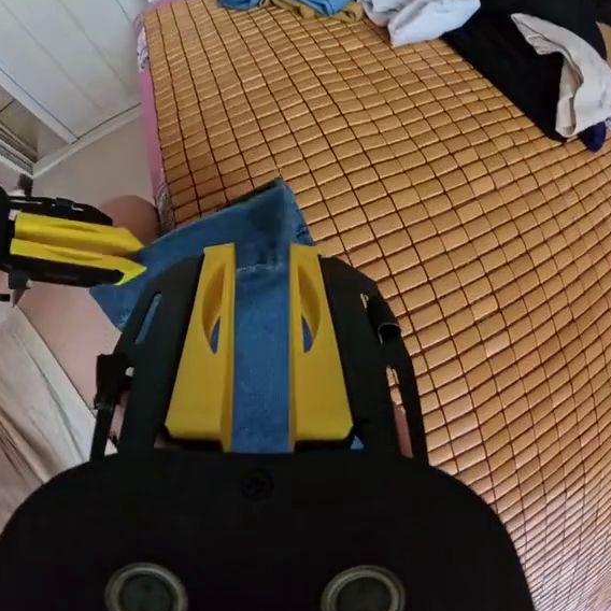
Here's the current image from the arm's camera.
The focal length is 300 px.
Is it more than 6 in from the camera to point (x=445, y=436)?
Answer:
Yes.
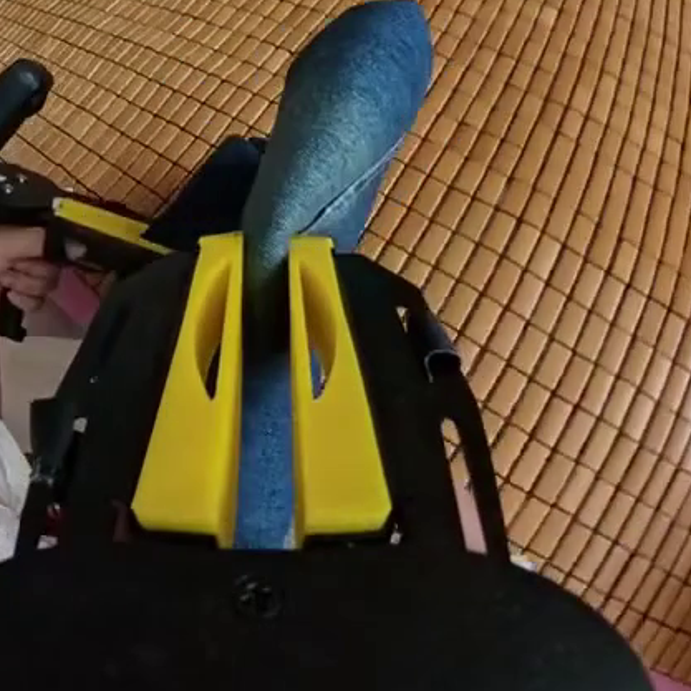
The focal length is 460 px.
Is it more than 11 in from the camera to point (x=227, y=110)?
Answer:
Yes.
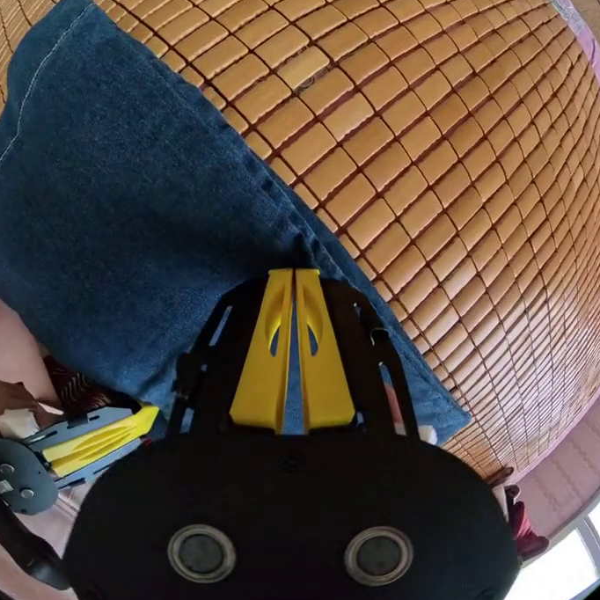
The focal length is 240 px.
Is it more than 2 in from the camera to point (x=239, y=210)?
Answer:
Yes.
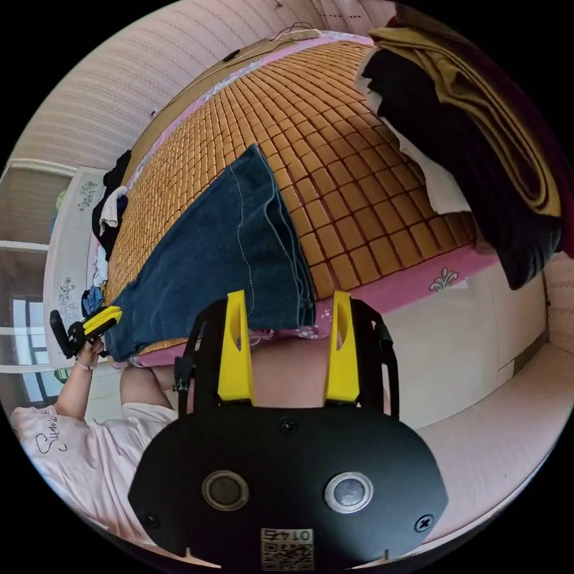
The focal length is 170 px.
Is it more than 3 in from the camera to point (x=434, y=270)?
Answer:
Yes.
